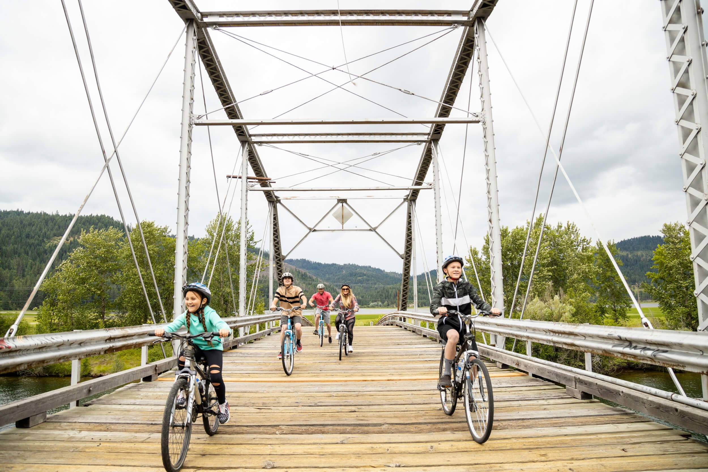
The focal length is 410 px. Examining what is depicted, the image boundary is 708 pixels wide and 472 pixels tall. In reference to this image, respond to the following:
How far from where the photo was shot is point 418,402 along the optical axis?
16.2 ft

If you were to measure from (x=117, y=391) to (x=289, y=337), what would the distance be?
2.65 m

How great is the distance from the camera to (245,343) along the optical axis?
11.5m

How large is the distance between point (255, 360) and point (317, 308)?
2.37 m

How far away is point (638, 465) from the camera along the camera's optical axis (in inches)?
114

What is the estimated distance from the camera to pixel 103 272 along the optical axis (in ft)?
139

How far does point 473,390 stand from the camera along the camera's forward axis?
368cm

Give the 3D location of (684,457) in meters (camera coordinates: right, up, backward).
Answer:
(2.40, -1.60, -2.97)

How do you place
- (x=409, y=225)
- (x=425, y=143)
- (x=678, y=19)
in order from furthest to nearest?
1. (x=409, y=225)
2. (x=425, y=143)
3. (x=678, y=19)

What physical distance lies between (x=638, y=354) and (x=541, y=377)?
111 inches

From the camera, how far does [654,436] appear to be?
3414 millimetres

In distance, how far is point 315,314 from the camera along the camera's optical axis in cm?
1102

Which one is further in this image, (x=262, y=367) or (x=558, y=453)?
(x=262, y=367)

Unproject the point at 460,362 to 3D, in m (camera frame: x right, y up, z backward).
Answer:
(1.06, -1.26, -4.09)

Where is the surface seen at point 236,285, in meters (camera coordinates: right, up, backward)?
(-12.28, -5.20, -42.88)

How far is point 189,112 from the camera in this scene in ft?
30.3

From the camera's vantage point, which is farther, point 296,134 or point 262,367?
point 296,134

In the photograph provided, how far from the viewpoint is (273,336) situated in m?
14.0

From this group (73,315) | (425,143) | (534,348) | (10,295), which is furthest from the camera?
(10,295)

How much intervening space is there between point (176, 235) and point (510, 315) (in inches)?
287

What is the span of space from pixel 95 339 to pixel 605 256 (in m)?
53.0

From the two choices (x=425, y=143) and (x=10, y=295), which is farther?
(x=10, y=295)

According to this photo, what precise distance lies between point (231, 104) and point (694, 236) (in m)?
9.67
